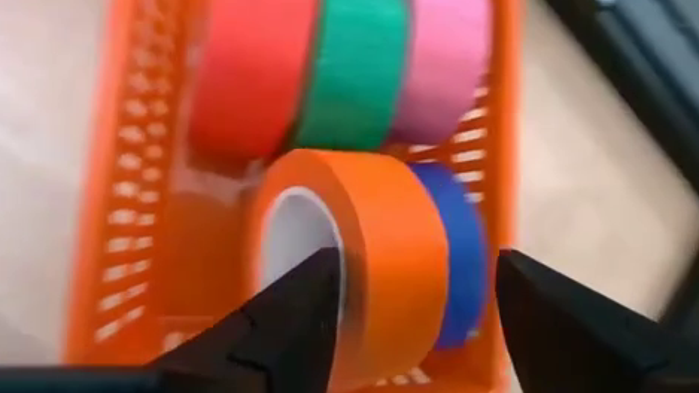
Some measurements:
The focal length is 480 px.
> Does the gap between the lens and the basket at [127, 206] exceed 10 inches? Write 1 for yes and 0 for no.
0
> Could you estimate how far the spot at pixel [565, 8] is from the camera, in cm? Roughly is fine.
22 centimetres
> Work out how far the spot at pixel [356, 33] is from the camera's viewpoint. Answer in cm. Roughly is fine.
13 centimetres
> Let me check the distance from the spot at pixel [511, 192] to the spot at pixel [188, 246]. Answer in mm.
108 millimetres
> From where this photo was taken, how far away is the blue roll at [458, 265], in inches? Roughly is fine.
5 inches
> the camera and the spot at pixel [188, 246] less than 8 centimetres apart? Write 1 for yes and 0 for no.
0
